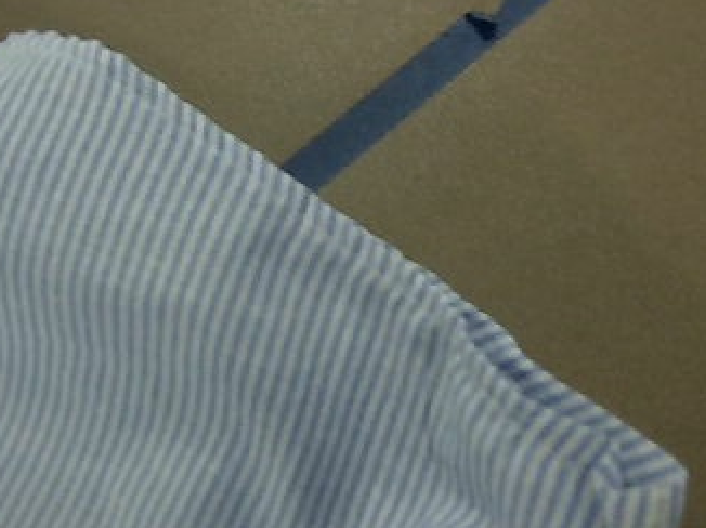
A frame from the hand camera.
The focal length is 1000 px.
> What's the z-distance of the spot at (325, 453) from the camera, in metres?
Around 0.186 m.
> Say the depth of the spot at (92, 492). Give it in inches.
Close to 7.1 in.
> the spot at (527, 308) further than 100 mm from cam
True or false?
True
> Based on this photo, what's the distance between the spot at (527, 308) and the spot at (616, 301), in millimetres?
Best guess: 15 mm.
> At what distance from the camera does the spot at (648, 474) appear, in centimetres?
About 17.2 cm.
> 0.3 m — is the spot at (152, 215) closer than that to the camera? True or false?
True
